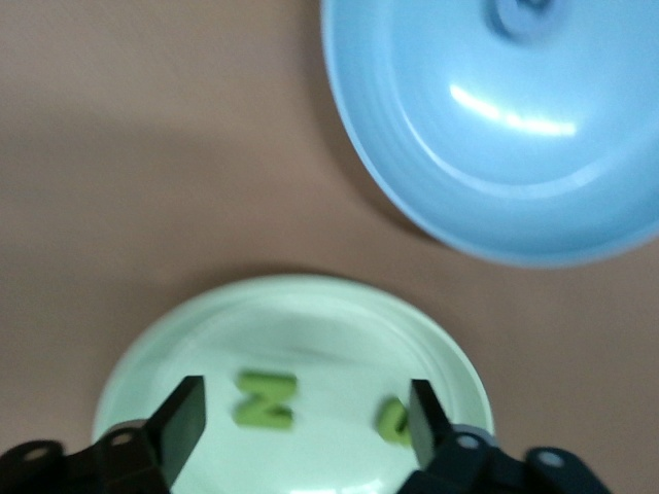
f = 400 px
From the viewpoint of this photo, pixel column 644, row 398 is 22.8cm away.
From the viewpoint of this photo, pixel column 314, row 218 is 18.9cm away.
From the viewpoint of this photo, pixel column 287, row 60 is 17.1cm away.
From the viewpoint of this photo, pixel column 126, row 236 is 18.6cm away.
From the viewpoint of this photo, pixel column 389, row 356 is 20.6cm away.
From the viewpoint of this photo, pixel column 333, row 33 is 15.4cm away.
